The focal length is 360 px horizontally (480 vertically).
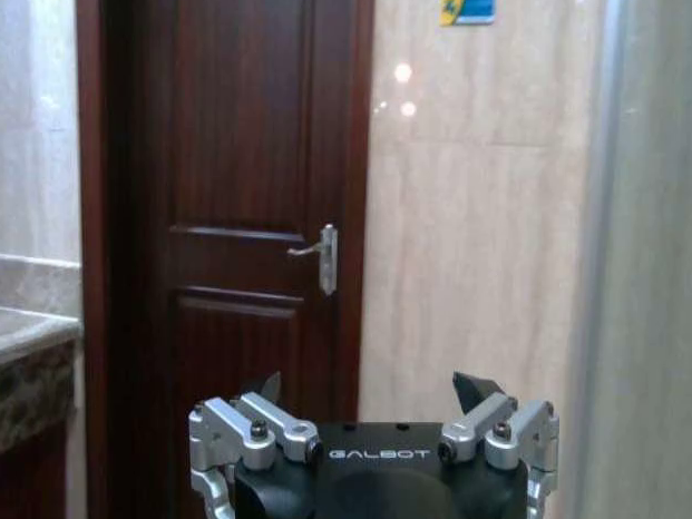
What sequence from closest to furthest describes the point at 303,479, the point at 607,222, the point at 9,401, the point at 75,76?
the point at 303,479 < the point at 607,222 < the point at 9,401 < the point at 75,76

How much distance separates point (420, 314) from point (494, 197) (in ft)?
0.919

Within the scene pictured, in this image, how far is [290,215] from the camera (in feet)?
3.494

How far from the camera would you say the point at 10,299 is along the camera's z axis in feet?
3.565

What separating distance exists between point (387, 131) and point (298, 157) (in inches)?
10.90

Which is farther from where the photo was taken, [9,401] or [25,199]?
[25,199]

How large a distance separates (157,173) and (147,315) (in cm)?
33.8

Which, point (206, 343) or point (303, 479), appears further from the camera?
point (206, 343)

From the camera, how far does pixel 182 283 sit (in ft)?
3.714

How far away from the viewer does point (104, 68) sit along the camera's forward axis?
1.012 m

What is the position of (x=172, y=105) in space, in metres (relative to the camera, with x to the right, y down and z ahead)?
(-0.523, -0.348, 1.098)

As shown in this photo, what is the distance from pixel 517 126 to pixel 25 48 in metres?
1.370

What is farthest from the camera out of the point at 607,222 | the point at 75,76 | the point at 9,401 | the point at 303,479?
the point at 75,76

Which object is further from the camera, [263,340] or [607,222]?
[263,340]

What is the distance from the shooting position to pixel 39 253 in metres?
1.083

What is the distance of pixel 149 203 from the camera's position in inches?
44.39

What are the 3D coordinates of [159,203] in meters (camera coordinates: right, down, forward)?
(-0.573, -0.130, 1.123)

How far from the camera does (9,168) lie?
1085mm

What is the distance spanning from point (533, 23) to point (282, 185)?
70.6 centimetres

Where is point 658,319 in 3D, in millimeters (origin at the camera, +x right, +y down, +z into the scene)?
(716, 103, 821)

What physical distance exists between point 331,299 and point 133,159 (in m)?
0.692

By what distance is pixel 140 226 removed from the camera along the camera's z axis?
1136 mm

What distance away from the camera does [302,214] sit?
1.058m
